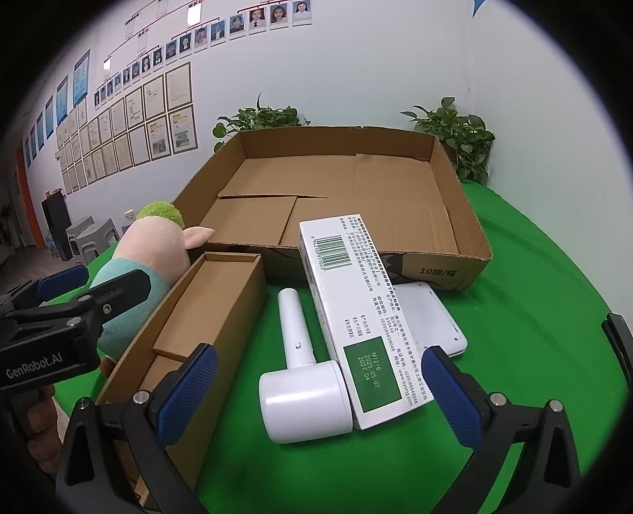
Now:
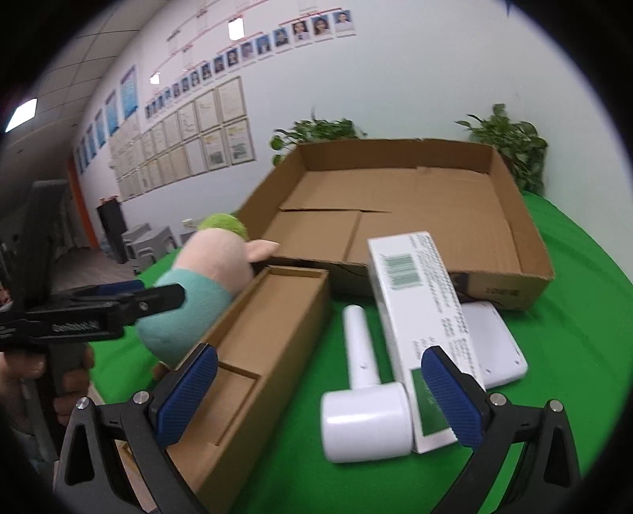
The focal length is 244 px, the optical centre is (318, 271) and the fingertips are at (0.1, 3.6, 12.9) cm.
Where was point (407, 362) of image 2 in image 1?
[340, 340]
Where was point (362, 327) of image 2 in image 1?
[296, 309]
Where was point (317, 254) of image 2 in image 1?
[252, 239]
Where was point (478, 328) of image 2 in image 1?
[413, 307]
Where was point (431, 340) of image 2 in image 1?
[363, 318]
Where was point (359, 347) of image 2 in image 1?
[294, 328]
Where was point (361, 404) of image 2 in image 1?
[298, 383]
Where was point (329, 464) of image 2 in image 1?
[277, 446]
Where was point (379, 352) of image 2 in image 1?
[313, 332]
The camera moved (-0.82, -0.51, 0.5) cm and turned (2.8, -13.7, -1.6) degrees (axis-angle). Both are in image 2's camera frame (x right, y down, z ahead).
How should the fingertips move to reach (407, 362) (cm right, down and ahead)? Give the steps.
Same point in image 1: (340, 340)
Lens distortion: too large to triangulate
Estimated depth ≈ 15.1 cm
Right of the camera ≈ 6.1 cm
Down from the camera ≈ 6.2 cm
From the fingertips = (right, down, depth) - fingertips = (6.1, 6.2, 15.1) - (0.1, 3.6, 12.9) = (6.0, 2.6, 2.2) cm
Between the fingers? no
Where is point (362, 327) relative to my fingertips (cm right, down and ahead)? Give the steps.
Same point in image 1: (296, 309)
Lens distortion: small
With the camera's turn undone = (296, 309) rotated by (-2.8, 13.7, 1.6) degrees = (353, 322)
Parallax in x = 353 - 362 = -9 px, too small to triangulate
Estimated depth ≈ 21.4 cm
Right of the camera ≈ 4.0 cm
Down from the camera ≈ 5.1 cm
From the fingertips = (right, down, depth) - fingertips = (4.0, 5.1, 21.4) - (0.1, 3.6, 12.9) = (3.9, 1.5, 8.5) cm
Between the fingers? no
